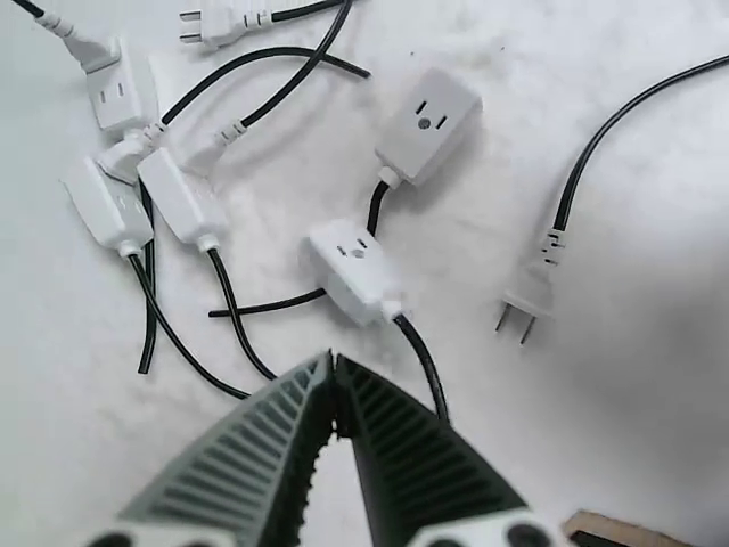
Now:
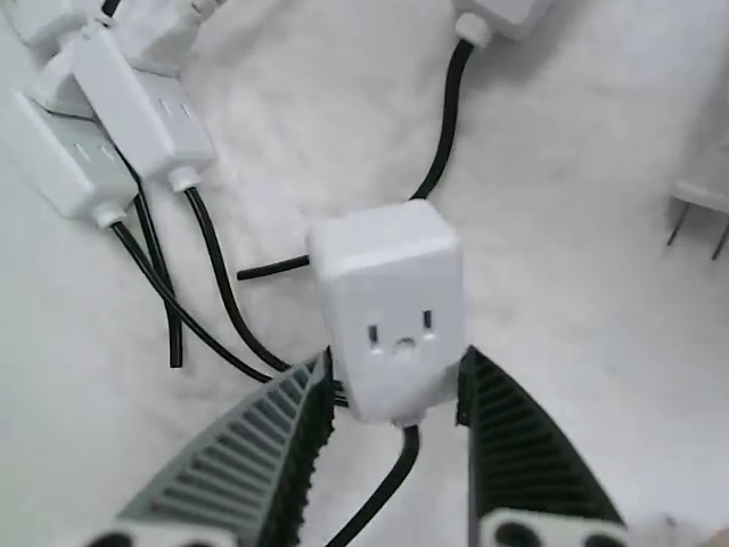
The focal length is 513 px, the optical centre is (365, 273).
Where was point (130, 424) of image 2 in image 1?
[92, 418]
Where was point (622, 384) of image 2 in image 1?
[461, 428]
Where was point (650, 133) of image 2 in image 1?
[492, 258]
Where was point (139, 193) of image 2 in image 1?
[152, 239]
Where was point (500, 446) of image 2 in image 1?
on the gripper
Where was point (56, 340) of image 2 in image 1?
[54, 340]
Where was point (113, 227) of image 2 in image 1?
[130, 257]
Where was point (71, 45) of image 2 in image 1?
[133, 137]
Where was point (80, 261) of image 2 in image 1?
[92, 282]
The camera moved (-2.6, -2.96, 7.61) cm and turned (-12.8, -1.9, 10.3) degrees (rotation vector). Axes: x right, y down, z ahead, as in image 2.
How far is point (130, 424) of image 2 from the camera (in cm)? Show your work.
In image 1: (92, 418)
Lens distortion: small
Without the rotation = (92, 418) rotated by (12.8, 1.9, -10.3) degrees = (144, 341)
Parallax in y = 341 − 424 = -83 px
Pixels from centre = 341 − 273 = 68 px
Depth = (focal length × move down − pixels from centre × move ahead) / parallax = (513 × (-2.96) − 68 × 7.61) / (-83) = (-1518.48 − 517.48) / (-83) = -2035.96 / (-83) = 24.5 cm
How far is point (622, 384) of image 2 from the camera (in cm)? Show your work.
In image 1: (461, 428)
Lens distortion: small
Without the rotation = (461, 428) rotated by (12.8, 1.9, -10.3) degrees = (490, 290)
Parallax in x = 490 − 622 = -132 px
Pixels from centre = 490 − 365 = 125 px
Depth = (focal length × move right − pixels from centre × move ahead) / parallax = (513 × (-2.6) − 125 × 7.61) / (-132) = (-1333.8 − 951.25) / (-132) = -2285.05 / (-132) = 17.3 cm
